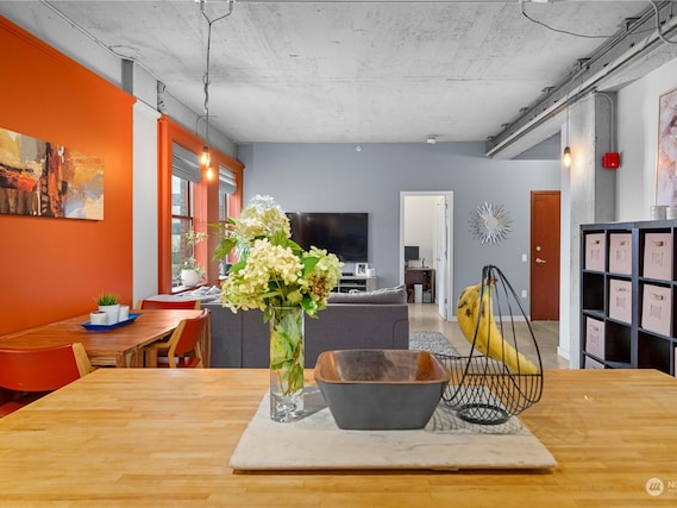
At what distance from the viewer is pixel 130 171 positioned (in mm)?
3939

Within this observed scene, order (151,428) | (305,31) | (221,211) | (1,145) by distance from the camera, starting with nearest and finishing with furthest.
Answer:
(151,428)
(1,145)
(305,31)
(221,211)

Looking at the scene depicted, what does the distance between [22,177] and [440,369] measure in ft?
8.92

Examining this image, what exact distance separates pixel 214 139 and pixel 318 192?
5.87 ft

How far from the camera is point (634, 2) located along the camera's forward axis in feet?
9.44

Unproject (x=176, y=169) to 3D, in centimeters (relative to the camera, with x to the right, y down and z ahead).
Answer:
(-171, -90, 499)

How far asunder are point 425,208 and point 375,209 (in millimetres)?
2822

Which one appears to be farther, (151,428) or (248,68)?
(248,68)

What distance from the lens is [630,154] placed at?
3785mm

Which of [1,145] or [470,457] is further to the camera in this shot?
[1,145]

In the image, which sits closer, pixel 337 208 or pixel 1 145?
pixel 1 145

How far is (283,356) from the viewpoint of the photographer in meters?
1.02

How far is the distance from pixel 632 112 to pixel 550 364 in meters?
2.41

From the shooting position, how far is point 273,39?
11.6 ft

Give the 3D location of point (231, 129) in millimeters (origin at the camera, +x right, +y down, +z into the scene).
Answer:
(-1477, -1729, 6481)

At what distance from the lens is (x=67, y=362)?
6.56 feet

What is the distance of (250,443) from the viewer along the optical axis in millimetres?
898

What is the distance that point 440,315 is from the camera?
750 centimetres

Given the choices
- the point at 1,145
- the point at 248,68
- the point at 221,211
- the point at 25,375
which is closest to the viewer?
the point at 25,375

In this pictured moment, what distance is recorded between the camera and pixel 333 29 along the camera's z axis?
11.0 ft

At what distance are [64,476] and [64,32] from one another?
337 centimetres

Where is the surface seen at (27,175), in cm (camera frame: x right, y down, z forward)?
(-180, -46, 275)

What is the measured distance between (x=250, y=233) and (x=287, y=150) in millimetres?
6539
